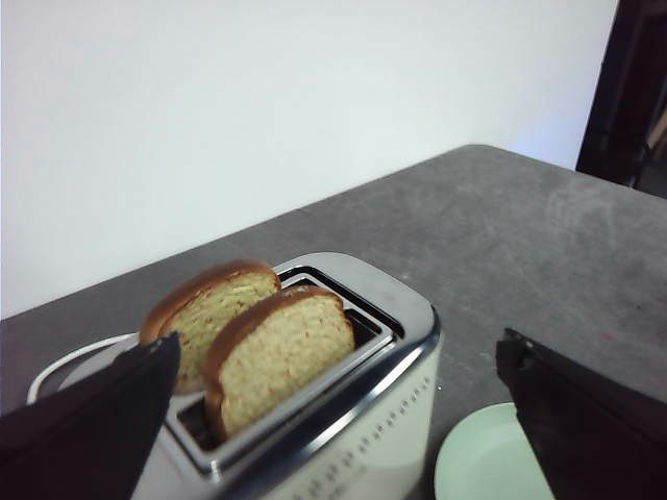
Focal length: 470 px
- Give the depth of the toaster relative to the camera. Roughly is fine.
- 29 cm
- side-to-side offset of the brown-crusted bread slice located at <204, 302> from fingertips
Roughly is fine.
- Left 9 cm
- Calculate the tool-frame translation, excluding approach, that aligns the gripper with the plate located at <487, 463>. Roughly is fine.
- Right 14 cm, down 27 cm
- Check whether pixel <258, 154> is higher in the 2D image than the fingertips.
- Yes
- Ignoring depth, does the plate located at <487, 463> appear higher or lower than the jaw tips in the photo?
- Lower
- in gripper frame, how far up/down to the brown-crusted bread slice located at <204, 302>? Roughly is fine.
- Down 7 cm
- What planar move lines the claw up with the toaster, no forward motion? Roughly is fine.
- Right 0 cm, down 14 cm
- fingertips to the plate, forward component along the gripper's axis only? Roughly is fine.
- 23 cm
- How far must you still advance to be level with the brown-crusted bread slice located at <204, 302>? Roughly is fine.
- 17 cm
